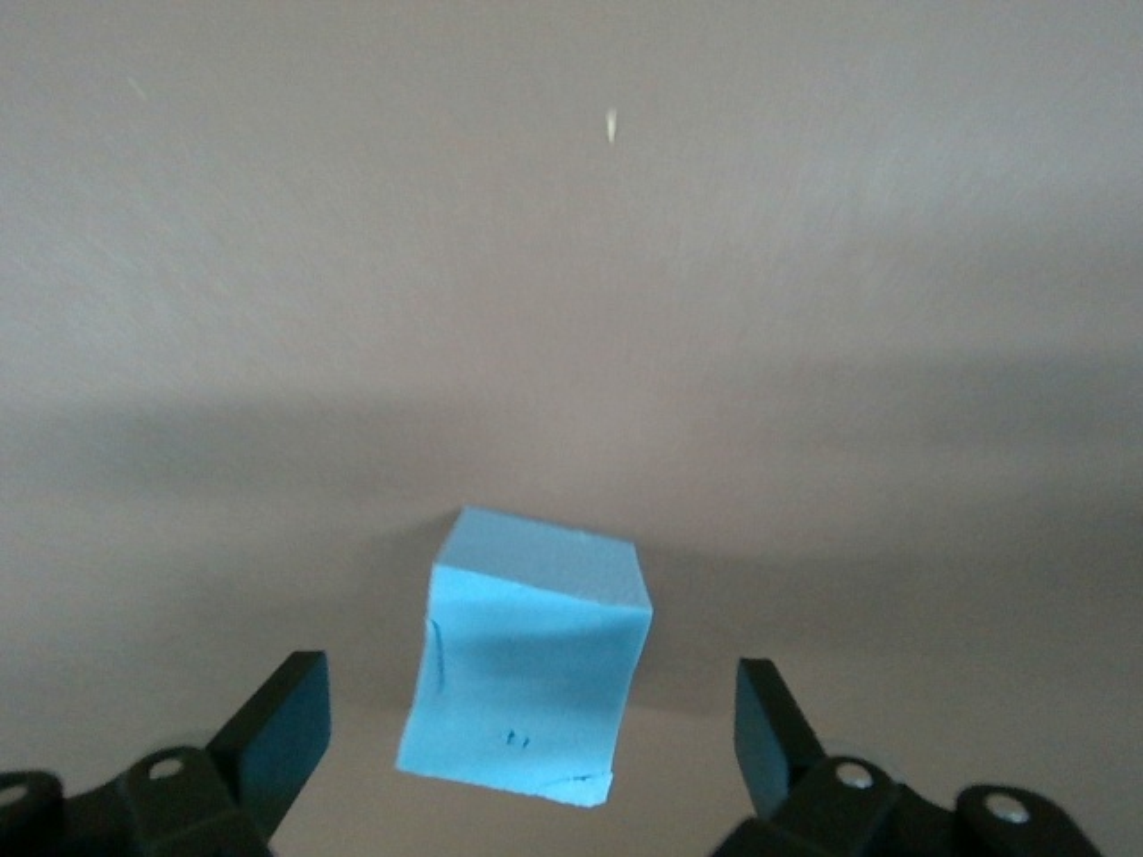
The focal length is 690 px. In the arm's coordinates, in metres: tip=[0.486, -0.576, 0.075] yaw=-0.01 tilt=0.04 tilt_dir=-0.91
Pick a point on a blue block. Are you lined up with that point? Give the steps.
Blue block: at (531, 663)
Spot straight below the gripper: (535, 674)
Error right in the image ≈ -0.001 m
Error up in the image ≈ 0.003 m
Image right, in the arm's axes = (cos(yaw), sin(yaw)) = (cos(-0.01), sin(-0.01)) = (1.000, -0.010)
Image up, in the arm's axes = (-sin(yaw), cos(yaw)) = (0.010, 1.000)
Move = error right · image right + error up · image up = -0.001 · (1.000, -0.010) + 0.003 · (0.010, 1.000) = (-0.001, 0.003) m
Target = tip + move = (0.486, -0.576) + (-0.001, 0.003) = (0.485, -0.573) m
Distance to move = √((-0.001)² + 0.003²) = 0.003 m
Lined up (within 0.02 m)? 0.003 < 0.02, so yes
